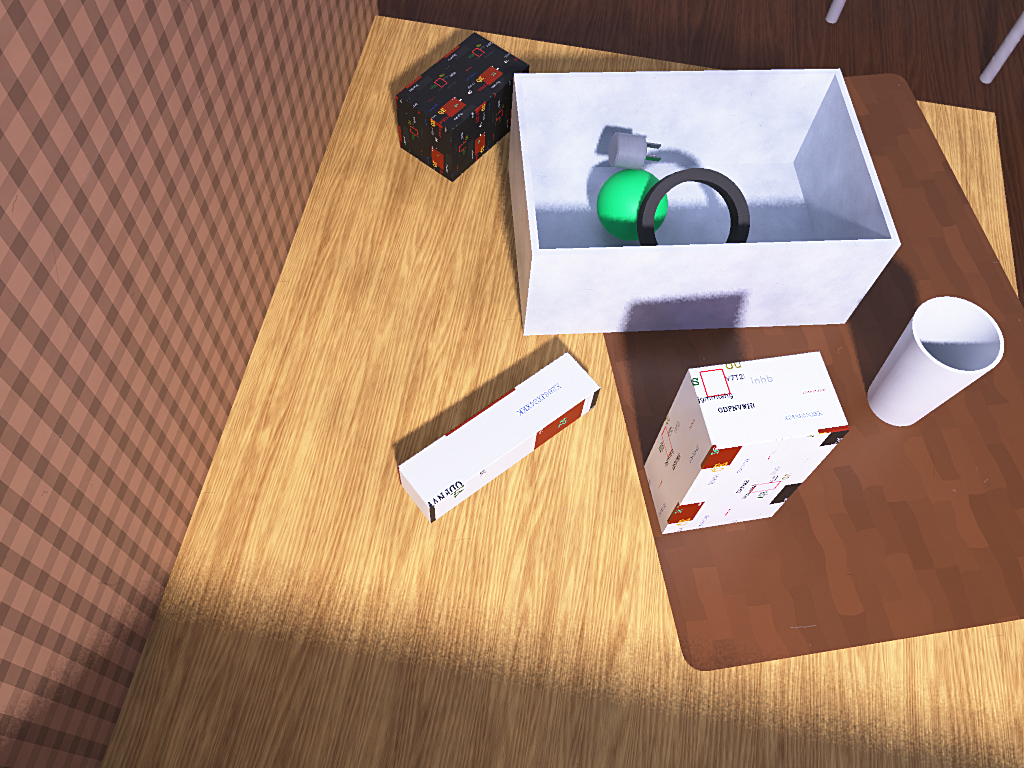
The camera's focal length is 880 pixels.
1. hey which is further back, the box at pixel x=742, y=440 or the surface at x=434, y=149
The surface at x=434, y=149
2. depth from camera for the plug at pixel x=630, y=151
78.4 centimetres
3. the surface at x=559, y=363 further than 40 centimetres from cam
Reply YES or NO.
YES
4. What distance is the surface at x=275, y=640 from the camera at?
65.6 centimetres
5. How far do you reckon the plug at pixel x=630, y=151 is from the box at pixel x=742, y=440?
33.2 centimetres
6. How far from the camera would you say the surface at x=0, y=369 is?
42.3 centimetres
